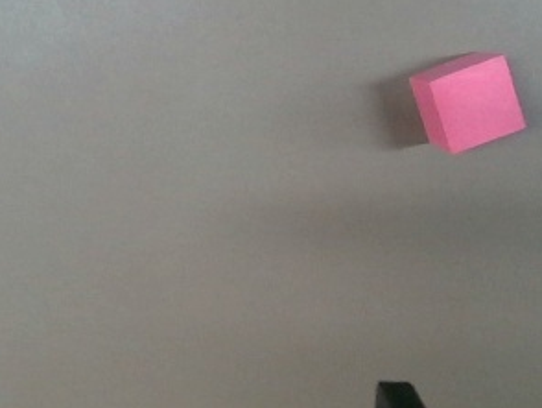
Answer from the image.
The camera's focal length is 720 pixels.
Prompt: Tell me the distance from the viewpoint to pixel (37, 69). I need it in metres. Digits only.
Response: 0.584

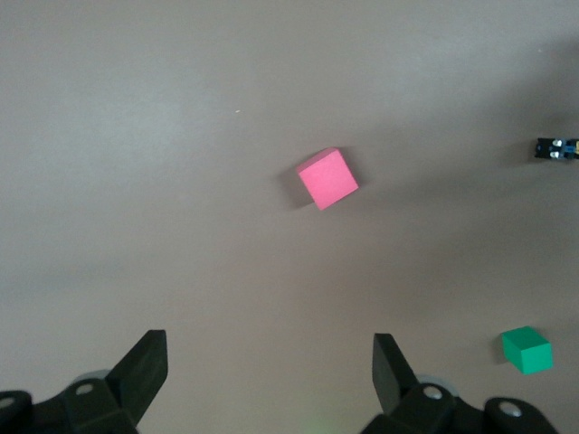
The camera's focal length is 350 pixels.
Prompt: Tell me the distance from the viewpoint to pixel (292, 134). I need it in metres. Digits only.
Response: 0.504

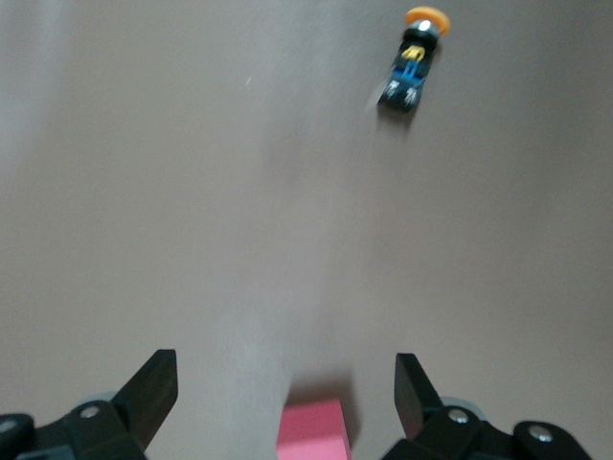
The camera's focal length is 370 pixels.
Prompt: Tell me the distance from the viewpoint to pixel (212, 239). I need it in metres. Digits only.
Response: 0.358

